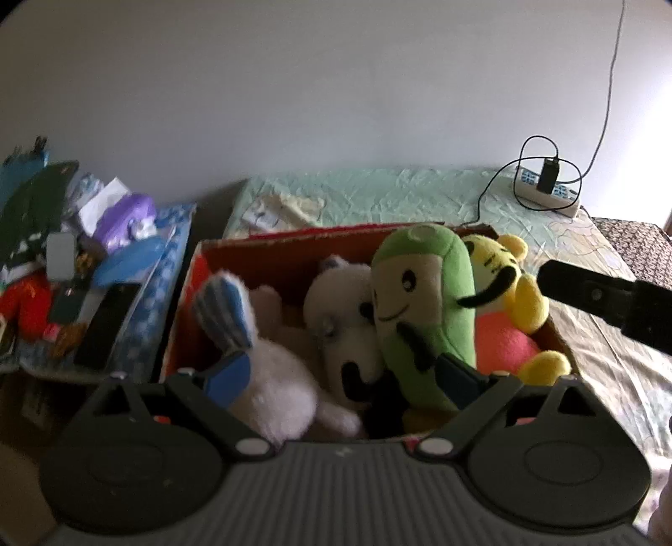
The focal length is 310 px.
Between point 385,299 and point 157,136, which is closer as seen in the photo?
point 385,299

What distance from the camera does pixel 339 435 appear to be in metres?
0.18

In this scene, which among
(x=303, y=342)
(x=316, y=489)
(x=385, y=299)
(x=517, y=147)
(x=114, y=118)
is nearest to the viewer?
(x=316, y=489)

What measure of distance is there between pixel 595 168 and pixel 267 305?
0.96 metres

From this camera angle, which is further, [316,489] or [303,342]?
[303,342]

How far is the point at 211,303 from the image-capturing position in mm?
176

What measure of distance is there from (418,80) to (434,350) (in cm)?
56.7

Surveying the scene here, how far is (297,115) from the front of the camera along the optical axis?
22.02 inches

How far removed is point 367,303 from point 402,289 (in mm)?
38

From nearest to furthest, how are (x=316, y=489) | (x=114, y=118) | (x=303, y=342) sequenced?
(x=316, y=489) → (x=303, y=342) → (x=114, y=118)

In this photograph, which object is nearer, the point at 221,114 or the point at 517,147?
the point at 221,114

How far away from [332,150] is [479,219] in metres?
0.33

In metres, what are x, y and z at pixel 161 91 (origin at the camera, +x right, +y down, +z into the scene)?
(-0.376, -0.382, 0.468)

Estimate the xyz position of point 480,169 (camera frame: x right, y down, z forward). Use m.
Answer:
(0.321, -0.261, 0.666)

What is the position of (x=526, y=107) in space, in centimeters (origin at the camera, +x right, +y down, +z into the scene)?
(41.7, -39.6, 55.4)

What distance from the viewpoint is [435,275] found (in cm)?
18.1

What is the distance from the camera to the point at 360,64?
493 millimetres

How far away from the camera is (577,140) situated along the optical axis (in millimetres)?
604

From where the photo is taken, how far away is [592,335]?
332mm

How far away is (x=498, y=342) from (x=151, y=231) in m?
0.58

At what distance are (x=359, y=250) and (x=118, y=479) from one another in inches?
10.49

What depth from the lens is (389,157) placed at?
0.64 metres

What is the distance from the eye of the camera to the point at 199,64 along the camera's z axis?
447mm
